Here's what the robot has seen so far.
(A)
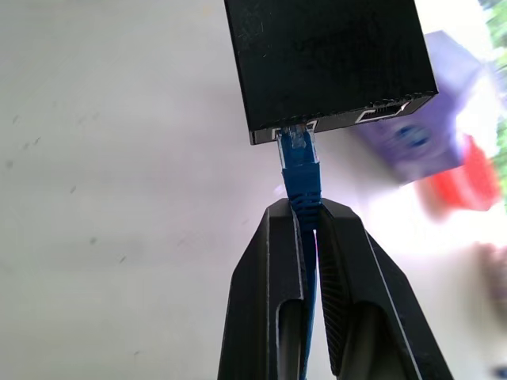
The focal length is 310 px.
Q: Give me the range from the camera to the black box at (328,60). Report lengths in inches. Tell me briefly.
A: Looks like 3.4 in.
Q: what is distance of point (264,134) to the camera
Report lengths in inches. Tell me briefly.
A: Around 3.6 in.
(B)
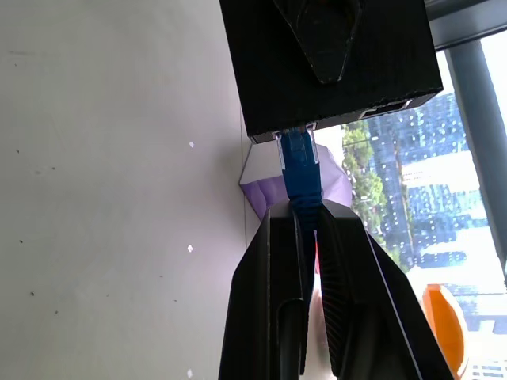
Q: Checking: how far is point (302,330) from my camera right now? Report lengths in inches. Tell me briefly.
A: Somewhere near 2.5 in.
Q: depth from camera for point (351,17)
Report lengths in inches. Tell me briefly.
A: About 3.1 in from the camera.
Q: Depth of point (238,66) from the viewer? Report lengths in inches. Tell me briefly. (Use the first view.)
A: Its depth is about 3.5 in.
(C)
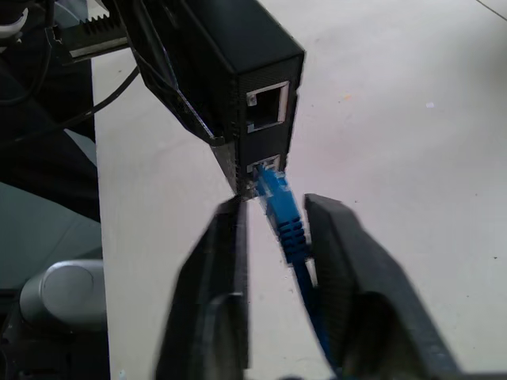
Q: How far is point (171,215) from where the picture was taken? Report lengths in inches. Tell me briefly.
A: About 9.2 in.
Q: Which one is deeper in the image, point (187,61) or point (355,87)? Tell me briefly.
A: Looks like point (355,87).
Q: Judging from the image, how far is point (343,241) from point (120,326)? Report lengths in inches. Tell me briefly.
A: It's about 7.2 in.
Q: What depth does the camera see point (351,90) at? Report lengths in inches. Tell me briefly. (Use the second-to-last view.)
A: Roughly 3.2 in.
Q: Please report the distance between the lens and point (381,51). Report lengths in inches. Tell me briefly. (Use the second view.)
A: Looks like 3.1 in.
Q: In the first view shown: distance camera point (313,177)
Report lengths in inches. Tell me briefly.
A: It's about 3.6 in away.
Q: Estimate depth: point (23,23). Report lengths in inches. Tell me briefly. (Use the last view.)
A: 9.1 in, roughly.
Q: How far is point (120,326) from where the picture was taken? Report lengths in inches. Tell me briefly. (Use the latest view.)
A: Approximately 7.9 in.
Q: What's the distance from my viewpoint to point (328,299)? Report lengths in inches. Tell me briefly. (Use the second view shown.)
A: The depth is 2.9 in.
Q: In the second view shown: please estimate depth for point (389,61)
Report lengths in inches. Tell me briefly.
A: Maybe 3.1 in.
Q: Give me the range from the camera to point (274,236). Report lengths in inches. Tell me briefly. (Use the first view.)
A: Roughly 2.9 in from the viewpoint.
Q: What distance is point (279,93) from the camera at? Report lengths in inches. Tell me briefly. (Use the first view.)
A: Roughly 3.4 in from the viewpoint.
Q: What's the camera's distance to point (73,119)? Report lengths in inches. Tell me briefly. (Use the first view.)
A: 6.6 in.
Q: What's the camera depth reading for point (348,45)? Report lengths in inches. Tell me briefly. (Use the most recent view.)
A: 11.9 in.
